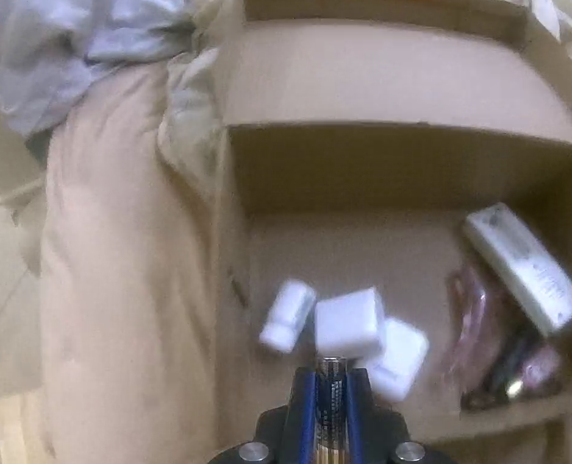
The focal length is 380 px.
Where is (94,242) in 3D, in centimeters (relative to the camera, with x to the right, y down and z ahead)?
(-17.8, 0.5, 31.9)

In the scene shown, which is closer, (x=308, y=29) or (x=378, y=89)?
(x=378, y=89)

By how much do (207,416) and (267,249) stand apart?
138mm

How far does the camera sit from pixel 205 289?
0.288 meters

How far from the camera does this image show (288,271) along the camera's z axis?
0.292 meters

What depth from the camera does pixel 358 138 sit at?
0.236 metres

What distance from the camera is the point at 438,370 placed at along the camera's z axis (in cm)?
24.8

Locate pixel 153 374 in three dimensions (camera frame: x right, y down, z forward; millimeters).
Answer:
(-103, 103, 257)

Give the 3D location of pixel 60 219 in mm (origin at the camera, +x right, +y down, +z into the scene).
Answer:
(-231, -20, 336)

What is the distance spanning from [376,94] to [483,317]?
0.616 feet

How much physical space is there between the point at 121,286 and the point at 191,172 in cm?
11.4

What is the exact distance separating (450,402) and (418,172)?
0.174m

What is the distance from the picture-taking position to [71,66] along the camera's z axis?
0.383 metres

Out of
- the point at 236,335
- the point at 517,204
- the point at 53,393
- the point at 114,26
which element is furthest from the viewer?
the point at 114,26

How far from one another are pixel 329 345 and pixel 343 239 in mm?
99

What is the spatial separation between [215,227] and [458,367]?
202 millimetres

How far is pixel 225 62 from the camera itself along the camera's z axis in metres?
0.244

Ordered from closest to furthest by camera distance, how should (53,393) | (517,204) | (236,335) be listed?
(236,335) < (53,393) < (517,204)

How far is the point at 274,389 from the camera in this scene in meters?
0.250

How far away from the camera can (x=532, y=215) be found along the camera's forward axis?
30.7cm

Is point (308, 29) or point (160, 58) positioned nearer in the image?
point (308, 29)

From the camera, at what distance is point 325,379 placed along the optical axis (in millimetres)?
115

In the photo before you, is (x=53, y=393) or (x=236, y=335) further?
(x=53, y=393)
